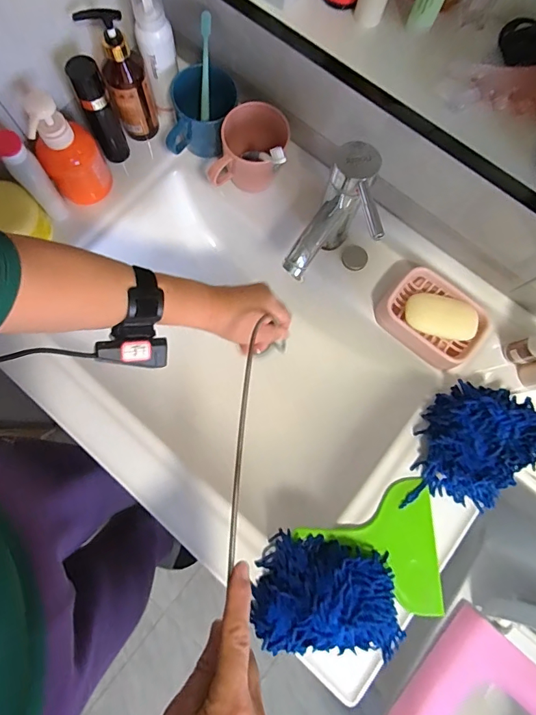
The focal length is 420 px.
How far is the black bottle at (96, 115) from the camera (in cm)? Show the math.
Opposite edges: (74, 55), (121, 163)
Actual size: about 15.4 cm
Size in the image = sqrt((121 - 74)^2 + (163 - 55)^2) = 118 px
Depth = focal length * actual size / size in the image = 420 * 15.4 / 118 = 54.8 cm
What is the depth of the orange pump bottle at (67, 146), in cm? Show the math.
Opposite edges: (26, 90), (101, 200)
Actual size: about 16.7 cm
Size in the image = sqrt((101 - 26)^2 + (200 - 90)^2) = 133 px
Depth = focal length * actual size / size in the image = 420 * 16.7 / 133 = 52.7 cm
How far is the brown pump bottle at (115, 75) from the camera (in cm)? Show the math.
Opposite edges: (92, 8), (152, 138)
Actual size: about 18.3 cm
Size in the image = sqrt((152 - 92)^2 + (138 - 8)^2) = 143 px
Depth = focal length * actual size / size in the image = 420 * 18.3 / 143 = 53.7 cm
